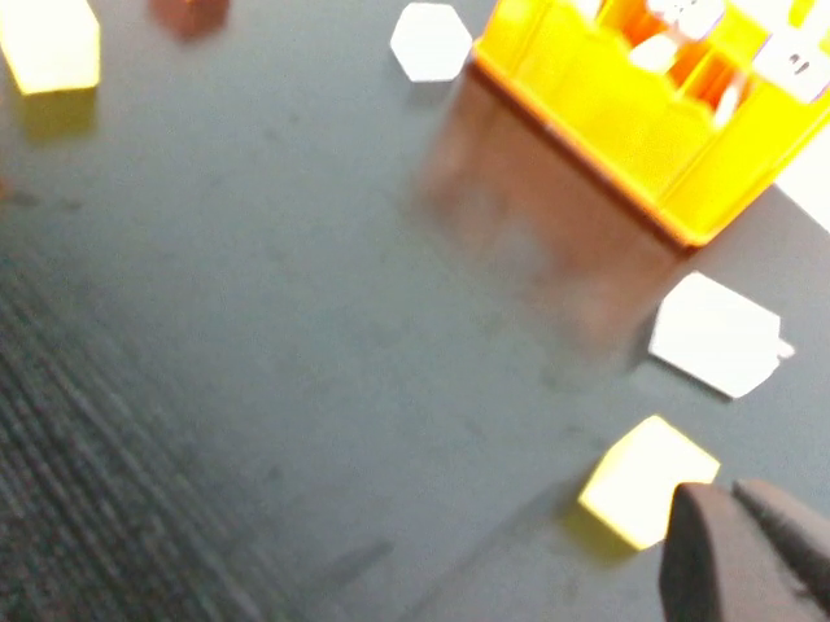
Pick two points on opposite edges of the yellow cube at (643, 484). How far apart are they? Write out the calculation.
Actual span ≈ 5.3 cm
Edges: (607, 526), (685, 436)
Span in pixels = √((685 − 607)² + (526 − 436)²) = 119 px
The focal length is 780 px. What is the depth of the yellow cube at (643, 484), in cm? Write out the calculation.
Depth = focal length × actual span ÷ span in pixels = 780 × 5.3 ÷ 119 = 34.7 cm
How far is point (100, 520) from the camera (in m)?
0.288
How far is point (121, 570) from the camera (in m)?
0.280
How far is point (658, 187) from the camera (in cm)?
47.9
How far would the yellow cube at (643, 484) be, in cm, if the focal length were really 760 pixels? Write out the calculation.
Depth = focal length × actual span ÷ span in pixels = 760 × 5.3 ÷ 119 = 33.8 cm
